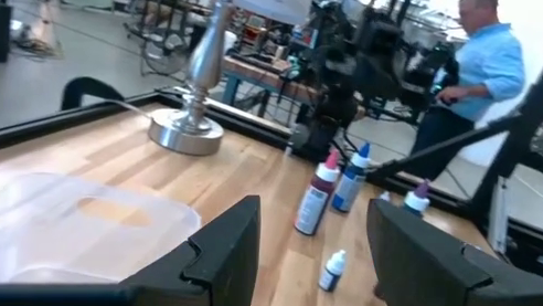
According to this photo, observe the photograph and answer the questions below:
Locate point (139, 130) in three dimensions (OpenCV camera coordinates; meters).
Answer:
(-0.228, -0.038, 0.631)

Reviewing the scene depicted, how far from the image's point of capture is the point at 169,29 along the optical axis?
191.27 inches

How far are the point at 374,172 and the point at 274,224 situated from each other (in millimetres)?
367

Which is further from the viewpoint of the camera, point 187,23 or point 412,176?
point 187,23

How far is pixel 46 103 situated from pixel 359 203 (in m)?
2.84

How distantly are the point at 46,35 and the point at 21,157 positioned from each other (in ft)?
15.35

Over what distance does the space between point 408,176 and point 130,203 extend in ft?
1.98

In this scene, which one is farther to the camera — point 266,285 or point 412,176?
point 412,176

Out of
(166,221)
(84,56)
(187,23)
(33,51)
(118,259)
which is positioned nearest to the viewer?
(118,259)

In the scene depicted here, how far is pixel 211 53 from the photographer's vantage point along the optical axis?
0.58 meters

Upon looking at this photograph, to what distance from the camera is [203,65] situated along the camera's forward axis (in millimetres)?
585

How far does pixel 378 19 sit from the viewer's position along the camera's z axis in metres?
0.57

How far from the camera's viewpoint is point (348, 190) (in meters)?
0.58

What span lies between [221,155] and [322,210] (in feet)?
0.80

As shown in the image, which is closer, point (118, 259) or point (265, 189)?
point (118, 259)

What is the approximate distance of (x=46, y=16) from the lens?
455.4 cm

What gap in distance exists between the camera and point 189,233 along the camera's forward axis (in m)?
0.41

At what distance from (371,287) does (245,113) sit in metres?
0.57

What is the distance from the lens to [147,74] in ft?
14.30

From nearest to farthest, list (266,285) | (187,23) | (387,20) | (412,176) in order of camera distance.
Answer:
(266,285)
(387,20)
(412,176)
(187,23)

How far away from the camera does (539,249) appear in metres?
0.74

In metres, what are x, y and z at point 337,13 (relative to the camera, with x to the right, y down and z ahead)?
(0.114, -0.240, 0.612)

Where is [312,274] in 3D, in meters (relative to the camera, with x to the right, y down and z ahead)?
(0.048, 0.141, 0.413)
